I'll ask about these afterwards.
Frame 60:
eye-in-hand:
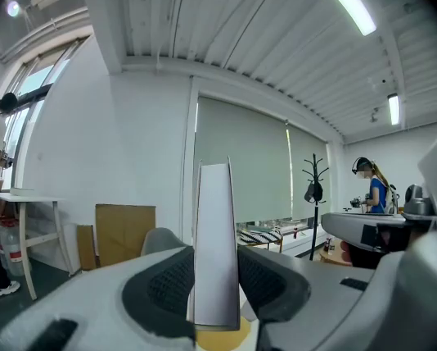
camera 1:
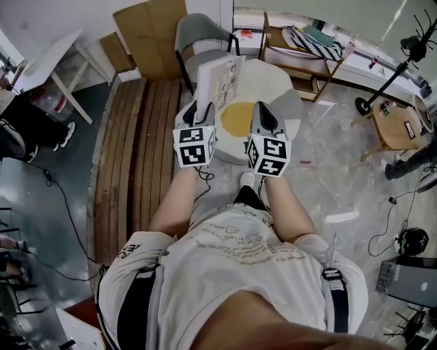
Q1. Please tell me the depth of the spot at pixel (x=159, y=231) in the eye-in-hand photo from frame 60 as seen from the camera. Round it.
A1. roughly 1.0m

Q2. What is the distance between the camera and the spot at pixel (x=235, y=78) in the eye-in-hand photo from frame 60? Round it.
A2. roughly 1.6m

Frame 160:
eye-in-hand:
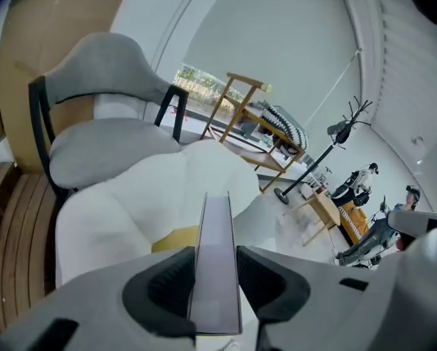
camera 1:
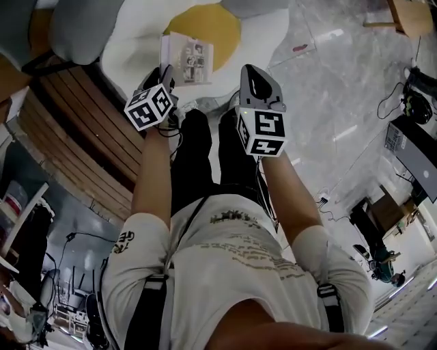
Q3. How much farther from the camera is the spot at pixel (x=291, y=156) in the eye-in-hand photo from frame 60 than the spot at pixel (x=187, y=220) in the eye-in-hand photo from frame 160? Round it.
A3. 1.7m

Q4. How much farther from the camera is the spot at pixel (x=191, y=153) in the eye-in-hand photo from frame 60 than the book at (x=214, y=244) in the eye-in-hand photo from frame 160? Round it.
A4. 1.2m

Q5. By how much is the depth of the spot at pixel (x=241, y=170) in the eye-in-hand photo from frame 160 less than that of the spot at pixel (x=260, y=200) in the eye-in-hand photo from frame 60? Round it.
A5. 1.2m

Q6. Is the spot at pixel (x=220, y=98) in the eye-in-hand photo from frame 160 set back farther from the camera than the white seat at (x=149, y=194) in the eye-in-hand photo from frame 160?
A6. yes

